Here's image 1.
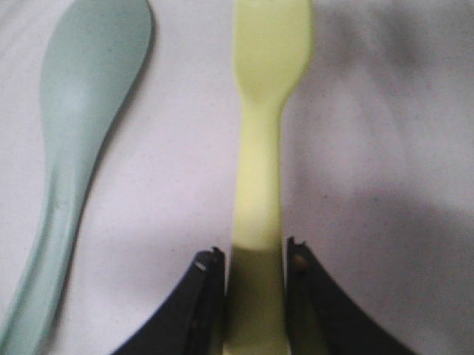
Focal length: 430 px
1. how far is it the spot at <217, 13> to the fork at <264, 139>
6.4 centimeters
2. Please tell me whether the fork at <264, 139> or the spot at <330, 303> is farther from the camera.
the fork at <264, 139>
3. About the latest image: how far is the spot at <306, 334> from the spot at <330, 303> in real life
1.0 centimeters
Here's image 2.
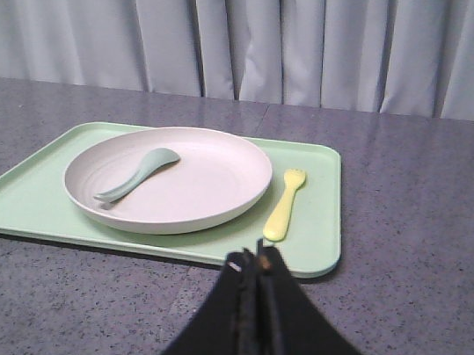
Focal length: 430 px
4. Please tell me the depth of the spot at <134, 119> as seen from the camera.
70.5 centimeters
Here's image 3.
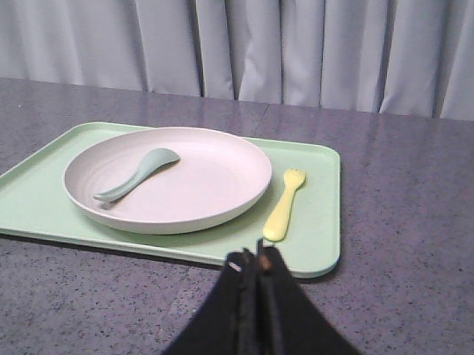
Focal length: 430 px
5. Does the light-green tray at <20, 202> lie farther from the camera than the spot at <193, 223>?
yes
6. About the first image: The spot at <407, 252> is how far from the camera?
14.9 centimeters
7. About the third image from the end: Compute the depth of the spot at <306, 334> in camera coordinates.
7.5 centimeters
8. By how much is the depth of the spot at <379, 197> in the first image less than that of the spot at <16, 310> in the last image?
18.8 centimeters
